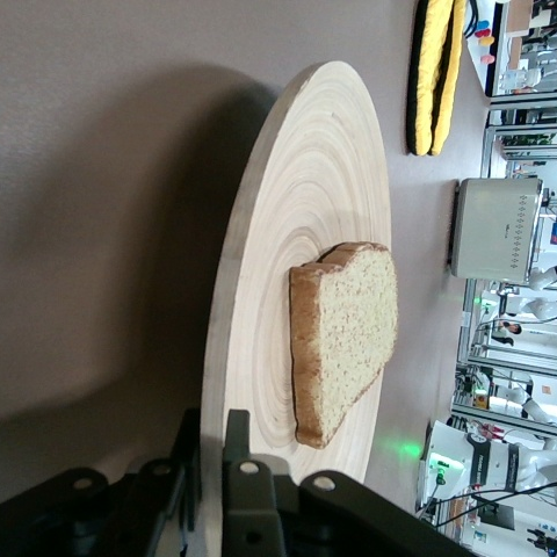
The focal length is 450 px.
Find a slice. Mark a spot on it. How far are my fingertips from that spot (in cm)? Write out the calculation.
Where the fingertips would meet: pixel (215, 453), depth ≈ 16.4 cm
Slice: pixel (345, 295), depth ≈ 27.9 cm
Ahead = object depth - fingertip depth = 27.9 - 16.4 = 11.5 cm
Right of the fingertips ≈ 7.3 cm
Down from the fingertips ≈ -5.5 cm
Straight-line distance = √(ahead² + right² + down²) = √(11.5² + 7.3² + (-5.5)²) = 14.7 cm
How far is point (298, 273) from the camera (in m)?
0.248
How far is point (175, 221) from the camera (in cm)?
20.3
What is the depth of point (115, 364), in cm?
18.0
